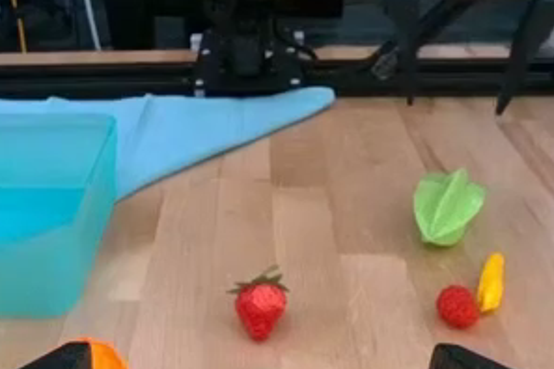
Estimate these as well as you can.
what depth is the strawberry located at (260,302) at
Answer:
Estimated at 36.7 cm.
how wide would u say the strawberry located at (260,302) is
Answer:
Probably around 3.2 cm.
